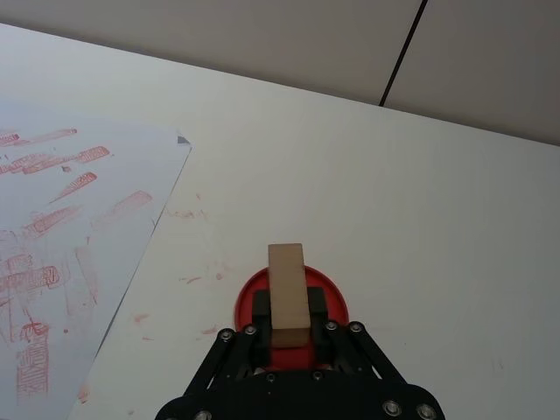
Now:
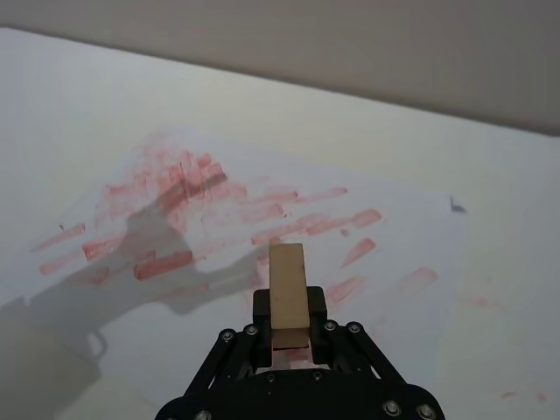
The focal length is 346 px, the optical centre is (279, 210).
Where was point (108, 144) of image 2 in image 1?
out of view
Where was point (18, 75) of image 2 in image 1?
out of view
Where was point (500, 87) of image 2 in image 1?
[225, 38]
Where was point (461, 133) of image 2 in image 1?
[199, 80]
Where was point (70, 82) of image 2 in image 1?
out of view
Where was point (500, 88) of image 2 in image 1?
[225, 39]
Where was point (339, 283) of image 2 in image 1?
[48, 213]
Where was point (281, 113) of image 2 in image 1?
[13, 58]
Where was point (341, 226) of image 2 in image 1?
[63, 163]
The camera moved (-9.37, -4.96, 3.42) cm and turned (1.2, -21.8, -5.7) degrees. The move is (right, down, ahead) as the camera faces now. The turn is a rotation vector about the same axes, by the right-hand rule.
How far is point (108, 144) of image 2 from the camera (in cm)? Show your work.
Same point in image 1: out of view, so can't triangulate
Depth ≈ 33.3 cm
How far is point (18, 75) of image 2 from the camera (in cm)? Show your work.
Same point in image 1: out of view, so can't triangulate
Depth ≈ 42.9 cm
